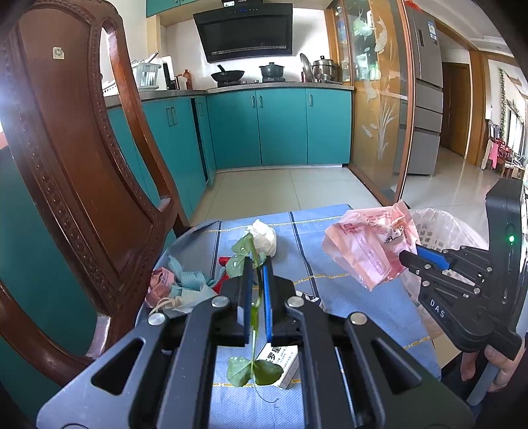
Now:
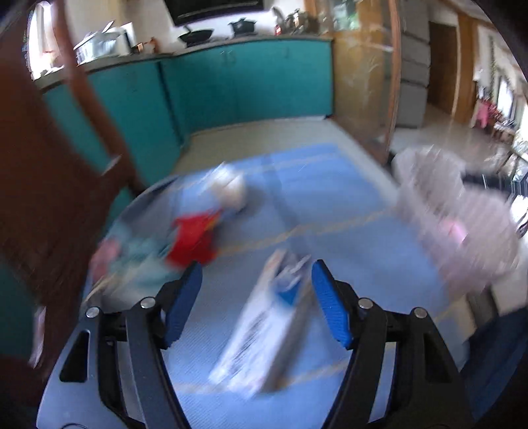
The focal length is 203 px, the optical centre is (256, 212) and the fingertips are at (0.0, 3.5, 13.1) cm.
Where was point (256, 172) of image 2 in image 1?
[285, 225]
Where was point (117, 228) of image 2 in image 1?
[170, 260]
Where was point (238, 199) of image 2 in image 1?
[271, 248]
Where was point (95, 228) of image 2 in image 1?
[153, 258]
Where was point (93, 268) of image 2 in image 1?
[152, 290]
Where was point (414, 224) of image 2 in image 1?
[412, 283]
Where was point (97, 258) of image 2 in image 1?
[154, 283]
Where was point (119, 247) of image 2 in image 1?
[174, 276]
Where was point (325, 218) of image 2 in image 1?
[338, 269]
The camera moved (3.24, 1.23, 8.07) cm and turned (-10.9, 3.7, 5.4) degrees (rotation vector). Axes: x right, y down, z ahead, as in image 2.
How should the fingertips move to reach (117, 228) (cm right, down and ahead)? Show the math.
Match in image 1: (170, 260)
Lens distortion: too large to triangulate
Depth by eye ≈ 21.6 cm
Right of the camera ≈ -17.7 cm
Down from the camera ≈ 2.1 cm
Offset = (right, down, depth) - fingertips = (-17.7, 2.1, 21.6) - (0.0, 3.5, 13.1) = (-17.7, -1.4, 8.5) cm
Would closing now pinch that exact spot? no
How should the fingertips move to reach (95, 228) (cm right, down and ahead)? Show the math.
Match in image 1: (153, 258)
Lens distortion: too large to triangulate
Depth by eye ≈ 19.8 cm
Right of the camera ≈ -20.5 cm
Down from the camera ≈ 2.1 cm
Offset = (right, down, depth) - fingertips = (-20.5, 2.1, 19.8) - (0.0, 3.5, 13.1) = (-20.5, -1.4, 6.7) cm
Would closing now pinch that exact spot? no
